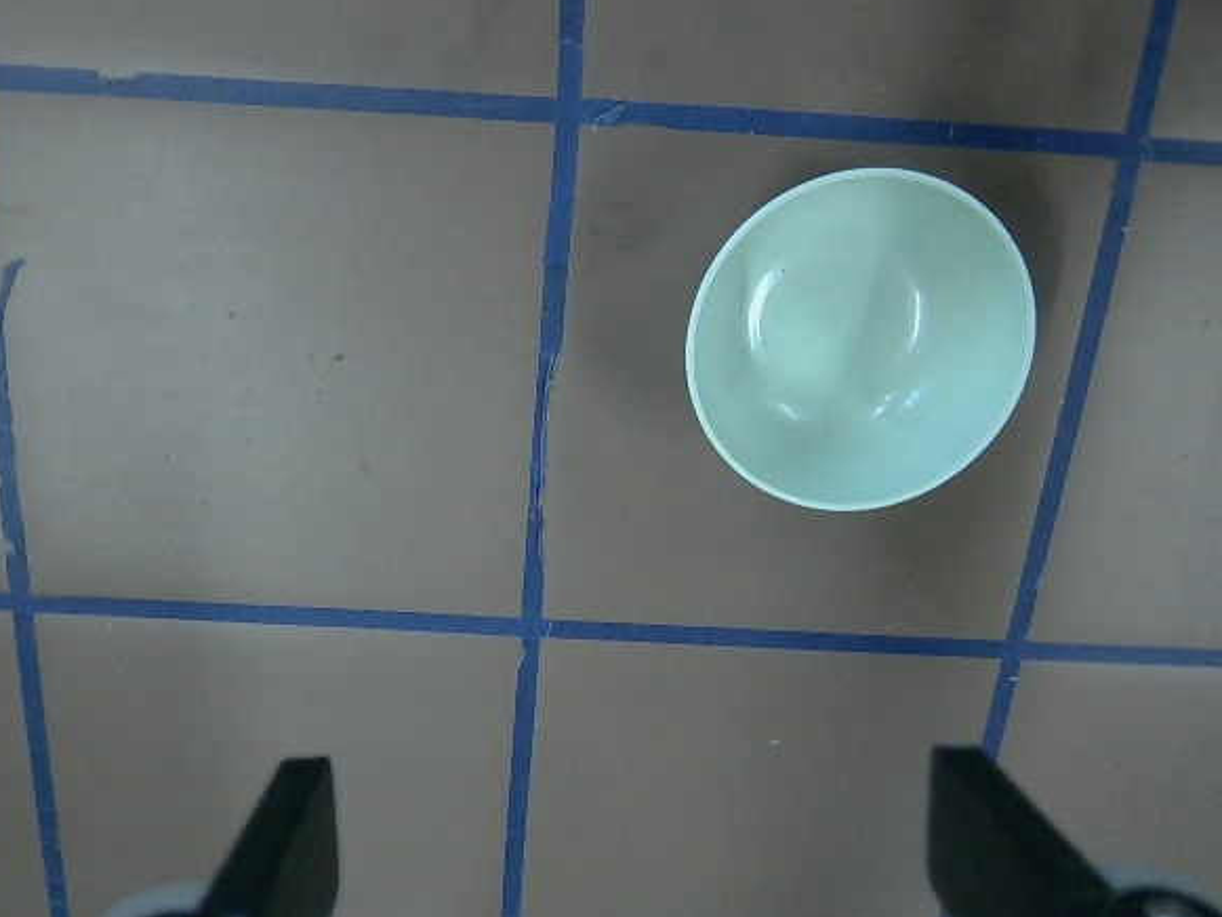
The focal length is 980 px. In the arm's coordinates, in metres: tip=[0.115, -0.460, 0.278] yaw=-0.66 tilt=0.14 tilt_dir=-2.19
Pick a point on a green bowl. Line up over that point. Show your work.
Green bowl: at (859, 348)
Going straight down, the gripper lands at: (575, 391)
Gap right in the picture: about 0.126 m
Gap up in the picture: about 0.018 m
Picture right, in the arm's axes = (cos(yaw), sin(yaw)) = (cos(-0.66), sin(-0.66)) = (0.790, -0.613)
Picture up, in the arm's axes = (-sin(yaw), cos(yaw)) = (0.613, 0.790)
Move = gap right * picture right + gap up * picture up = 0.126 * (0.790, -0.613) + 0.018 * (0.613, 0.790) = (0.111, -0.063) m
Goal = tip + move = (0.115, -0.460) + (0.111, -0.063) = (0.226, -0.523) m
Distance to move = sqrt(0.111^2 + (-0.063)^2) = 0.128 m
Lined up before the move (within 0.02 m)? 0.128 >= 0.02, so no
